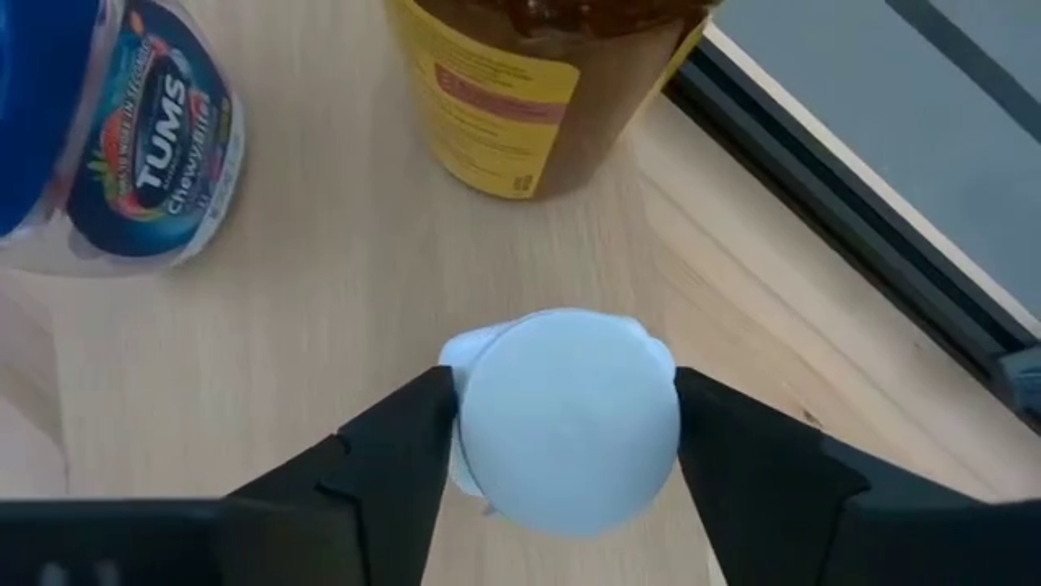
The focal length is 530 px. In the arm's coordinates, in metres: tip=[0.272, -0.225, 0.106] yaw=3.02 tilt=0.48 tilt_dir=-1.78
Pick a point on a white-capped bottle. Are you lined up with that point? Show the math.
White-capped bottle: at (565, 417)
Where the gripper would land: (566, 386)
Gap right in the picture ≈ -0.003 m
Gap up in the picture ≈ -0.005 m
Picture right, in the arm's axes = (cos(yaw), sin(yaw)) = (cos(3.02), sin(3.02)) = (-0.993, 0.121)
Picture up, in the arm's axes = (-sin(yaw), cos(yaw)) = (-0.121, -0.993)
Move = gap right · picture right + gap up · picture up = -0.003 · (-0.993, 0.121) + (-0.005) · (-0.121, -0.993) = (0.004, 0.005) m
Target = tip + move = (0.272, -0.225) + (0.004, 0.005) = (0.276, -0.220) m
Distance to move = √(0.004² + 0.005²) = 0.006 m
Lined up (within 0.02 m)? 0.006 < 0.02, so yes
